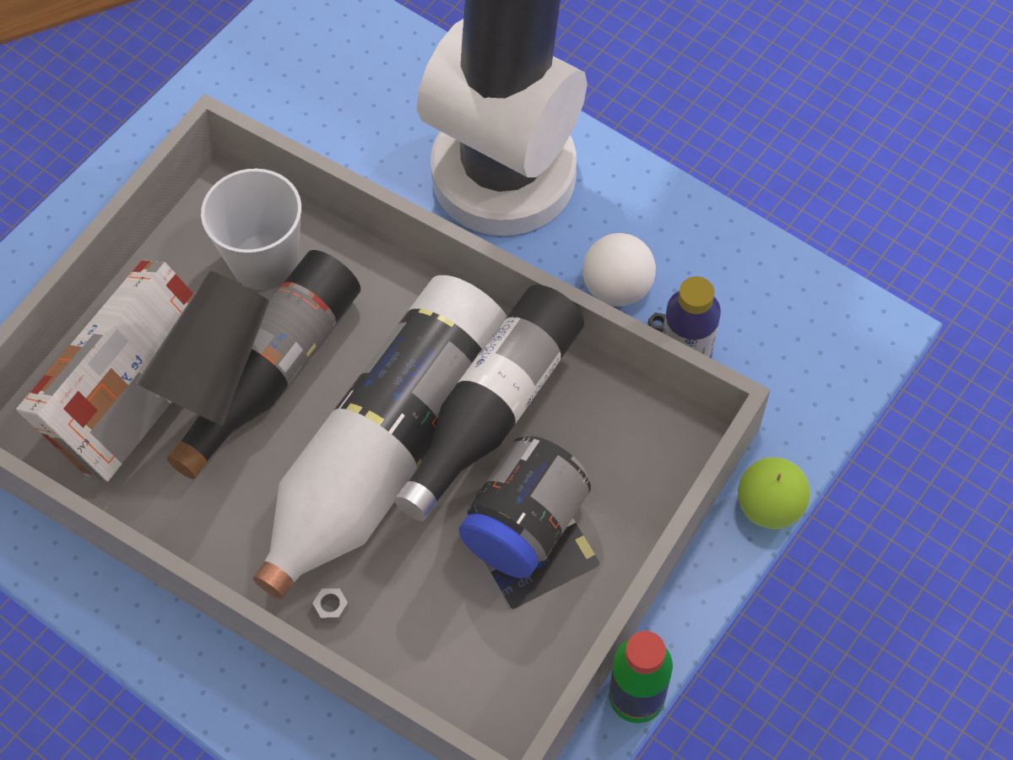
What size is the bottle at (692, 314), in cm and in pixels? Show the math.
Physical size ≈ 6.3 cm
Endpoints: (686, 345), (700, 277)
Apparent size = √((700 - 686)² + (345 - 277)²) = 69 px
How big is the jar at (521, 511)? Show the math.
Physical size ≈ 11.5 cm
Endpoints: (486, 562), (564, 449)
Apparent size = √((564 - 486)² + (562 - 449)²) = 137 px
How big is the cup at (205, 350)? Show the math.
Physical size ≈ 11.2 cm
Endpoints: (178, 404), (239, 284)
Apparent size = √((239 - 178)² + (404 - 284)²) = 135 px
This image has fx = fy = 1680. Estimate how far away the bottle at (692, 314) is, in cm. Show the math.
Depth = focal length × physical size / apparent size = 1680 × 6.3 / 69 = 153.4 cm
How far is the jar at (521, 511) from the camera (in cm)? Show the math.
Depth = focal length × physical size / apparent size = 1680 × 11.5 / 137 = 141.0 cm
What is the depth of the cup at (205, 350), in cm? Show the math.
Depth = focal length × physical size / apparent size = 1680 × 11.2 / 135 = 139.4 cm
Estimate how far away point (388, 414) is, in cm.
140.6
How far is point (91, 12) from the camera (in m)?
2.523
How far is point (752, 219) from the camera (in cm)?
159.9
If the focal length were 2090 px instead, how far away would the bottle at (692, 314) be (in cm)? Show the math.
Depth = focal length × physical size / apparent size = 2090 × 6.3 / 69 = 190.8 cm
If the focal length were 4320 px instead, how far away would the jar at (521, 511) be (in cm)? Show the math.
Depth = focal length × physical size / apparent size = 4320 × 11.5 / 137 = 362.6 cm
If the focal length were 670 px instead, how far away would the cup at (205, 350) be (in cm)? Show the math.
Depth = focal length × physical size / apparent size = 670 × 11.2 / 135 = 55.6 cm
